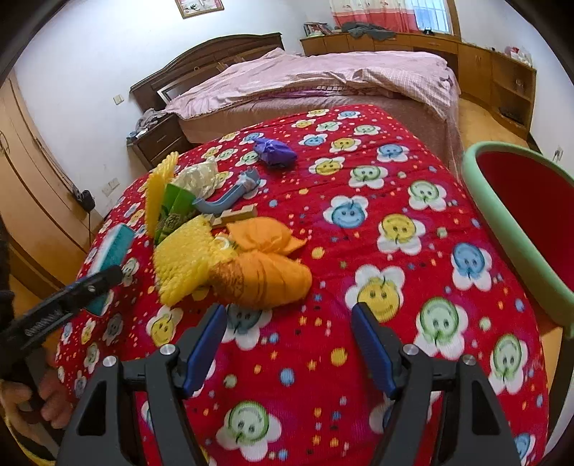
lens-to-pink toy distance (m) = Not found
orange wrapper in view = True
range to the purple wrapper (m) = 0.22
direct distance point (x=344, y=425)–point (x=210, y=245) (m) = 0.14
